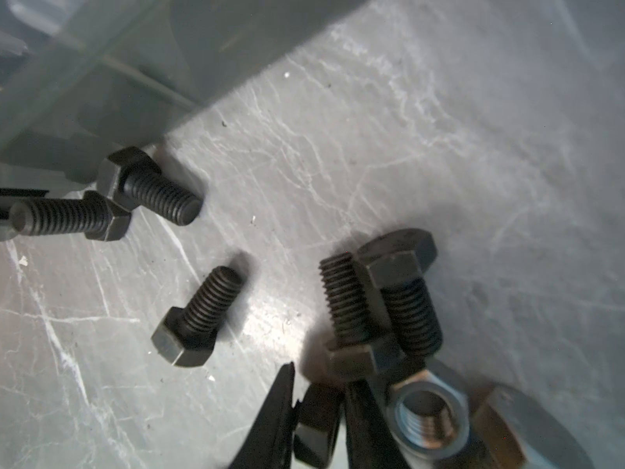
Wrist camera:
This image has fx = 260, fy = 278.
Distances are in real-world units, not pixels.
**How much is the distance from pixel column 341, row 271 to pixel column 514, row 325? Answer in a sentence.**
That's roughly 0.06 m.

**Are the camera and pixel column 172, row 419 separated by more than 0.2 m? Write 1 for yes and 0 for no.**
0

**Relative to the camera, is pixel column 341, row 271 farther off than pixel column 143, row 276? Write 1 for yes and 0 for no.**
0

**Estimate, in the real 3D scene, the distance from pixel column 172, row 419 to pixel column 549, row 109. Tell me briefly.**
Estimated: 0.19 m.

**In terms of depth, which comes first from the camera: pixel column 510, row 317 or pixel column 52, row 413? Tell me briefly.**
Going with pixel column 510, row 317.

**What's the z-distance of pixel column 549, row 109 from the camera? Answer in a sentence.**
The depth is 0.07 m.

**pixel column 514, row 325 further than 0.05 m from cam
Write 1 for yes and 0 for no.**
1

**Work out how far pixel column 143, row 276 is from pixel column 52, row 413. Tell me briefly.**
Roughly 0.11 m.

